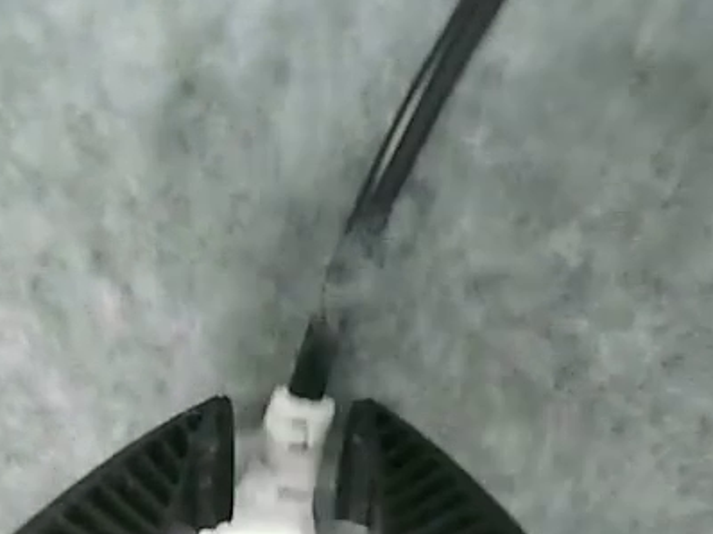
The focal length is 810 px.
**Estimate depth: point (396, 210).
a: 11.6 centimetres
b: 19.6 centimetres**
a

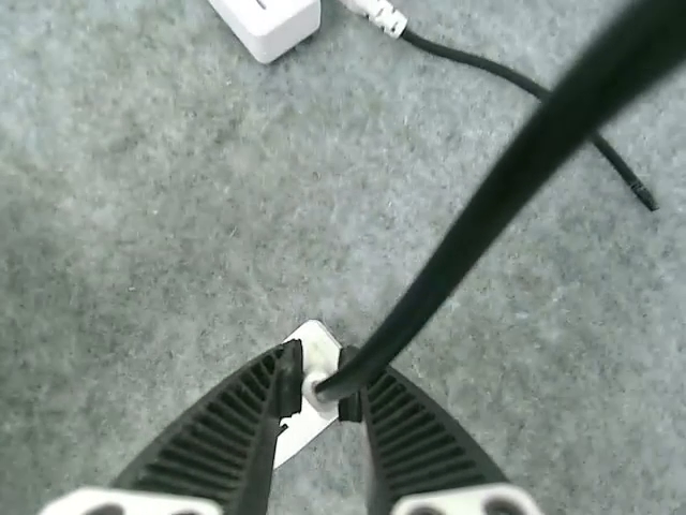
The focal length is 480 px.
**Estimate depth: point (420, 341).
a: 18.6 centimetres
b: 10.1 centimetres**
a

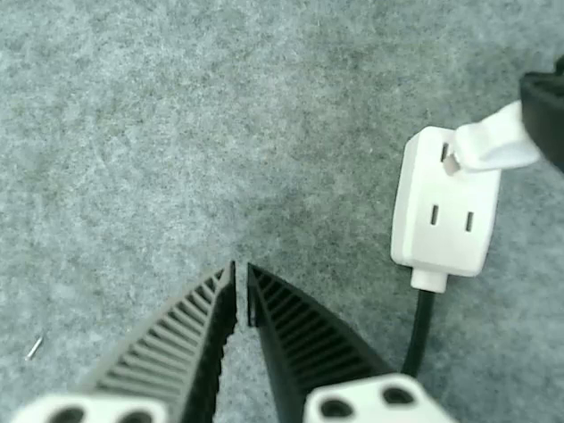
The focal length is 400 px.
**Estimate depth: the desk at (131, 131).
a: 16.4 centimetres
b: 35.5 centimetres
c: 76.7 centimetres
d: 165.9 centimetres**
a

